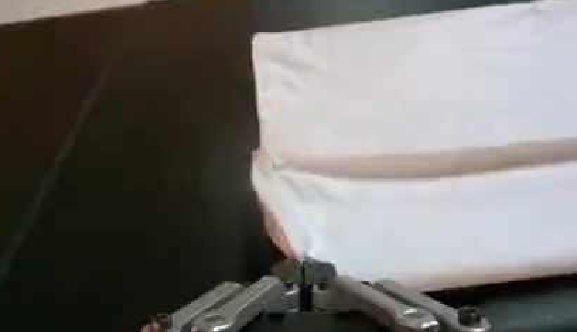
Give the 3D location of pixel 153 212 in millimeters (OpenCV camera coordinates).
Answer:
(-91, 31, 314)

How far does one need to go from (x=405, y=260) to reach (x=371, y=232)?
0.025 meters

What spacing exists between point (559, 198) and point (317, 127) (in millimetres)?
160

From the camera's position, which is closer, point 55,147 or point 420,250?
point 420,250

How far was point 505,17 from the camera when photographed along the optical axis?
0.469m

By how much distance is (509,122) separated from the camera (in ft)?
1.057

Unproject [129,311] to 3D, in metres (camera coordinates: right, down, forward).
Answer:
(-0.086, 0.079, 0.252)

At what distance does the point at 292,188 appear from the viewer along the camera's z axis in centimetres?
29.1

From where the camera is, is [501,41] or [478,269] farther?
[501,41]

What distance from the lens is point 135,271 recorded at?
27.4 cm

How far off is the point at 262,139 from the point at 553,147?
7.60 inches

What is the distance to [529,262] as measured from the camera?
0.230 m

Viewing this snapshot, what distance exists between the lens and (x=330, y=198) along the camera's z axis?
0.909 feet

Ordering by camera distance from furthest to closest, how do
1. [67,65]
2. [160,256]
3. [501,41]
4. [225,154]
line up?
[67,65] → [501,41] → [225,154] → [160,256]

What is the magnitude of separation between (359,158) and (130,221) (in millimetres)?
157

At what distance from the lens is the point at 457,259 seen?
233 millimetres

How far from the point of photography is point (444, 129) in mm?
323

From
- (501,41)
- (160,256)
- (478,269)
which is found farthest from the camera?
(501,41)

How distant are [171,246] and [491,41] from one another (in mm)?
337

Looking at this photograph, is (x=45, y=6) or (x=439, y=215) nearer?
(x=439, y=215)

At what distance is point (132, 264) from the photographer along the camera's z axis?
278 mm

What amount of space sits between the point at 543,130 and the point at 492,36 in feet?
0.532

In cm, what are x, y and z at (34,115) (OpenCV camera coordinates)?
(-24.4, -4.9, 44.0)
